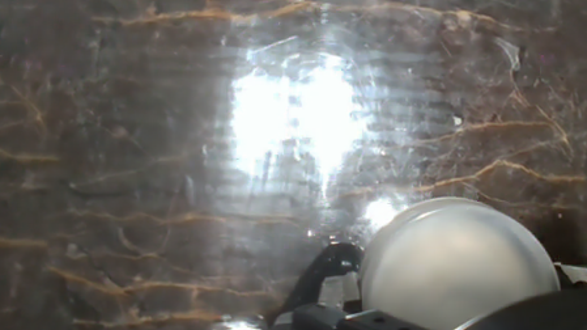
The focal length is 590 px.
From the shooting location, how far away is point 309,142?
29.1cm

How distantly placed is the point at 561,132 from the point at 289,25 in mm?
146

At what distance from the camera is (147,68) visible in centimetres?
29.6

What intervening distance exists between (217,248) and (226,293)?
0.022 meters

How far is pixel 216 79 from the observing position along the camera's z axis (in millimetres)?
294

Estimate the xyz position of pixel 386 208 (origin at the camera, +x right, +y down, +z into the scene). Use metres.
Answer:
(0.045, 0.022, 0.288)

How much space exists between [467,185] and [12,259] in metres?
0.220

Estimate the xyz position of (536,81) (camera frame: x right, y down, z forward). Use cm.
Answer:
(12.1, -4.1, 28.6)

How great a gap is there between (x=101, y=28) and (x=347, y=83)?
123mm

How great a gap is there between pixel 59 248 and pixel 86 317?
0.115 ft

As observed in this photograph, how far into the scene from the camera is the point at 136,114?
0.970 ft

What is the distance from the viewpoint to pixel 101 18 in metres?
0.299

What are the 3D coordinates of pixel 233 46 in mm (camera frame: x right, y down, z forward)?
(-29, -58, 295)

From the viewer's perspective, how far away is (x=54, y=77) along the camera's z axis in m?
0.299

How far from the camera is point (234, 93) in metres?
0.294

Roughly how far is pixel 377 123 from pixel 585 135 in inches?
4.09

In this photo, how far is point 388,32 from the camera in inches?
11.45

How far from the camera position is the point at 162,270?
292mm
